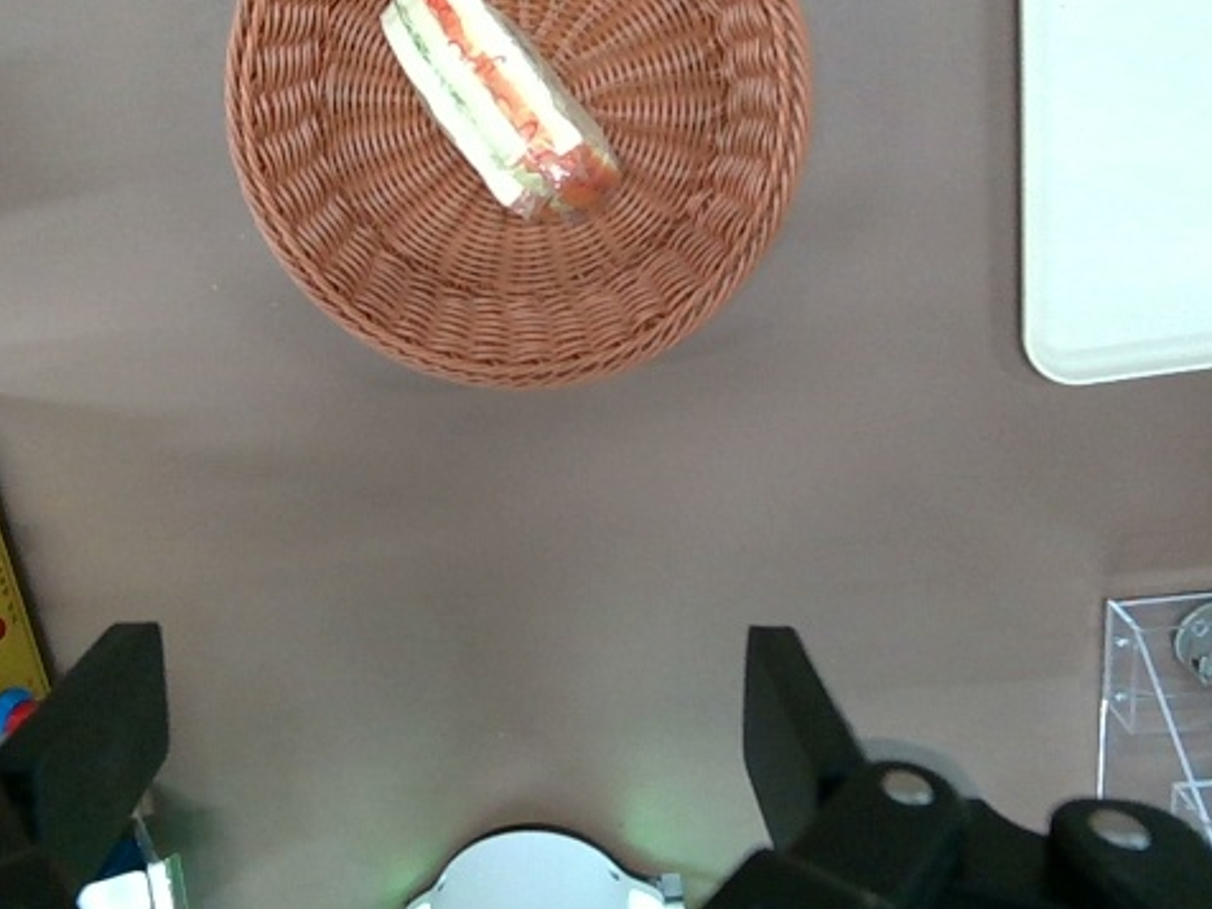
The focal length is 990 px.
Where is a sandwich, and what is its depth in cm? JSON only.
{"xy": [492, 98], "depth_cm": 44.8}
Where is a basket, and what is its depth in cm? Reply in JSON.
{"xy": [329, 210], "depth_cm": 54.5}
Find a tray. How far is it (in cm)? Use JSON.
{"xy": [1192, 133], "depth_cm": 53.7}
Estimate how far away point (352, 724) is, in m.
0.68
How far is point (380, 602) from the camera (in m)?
0.65
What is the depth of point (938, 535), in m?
0.62
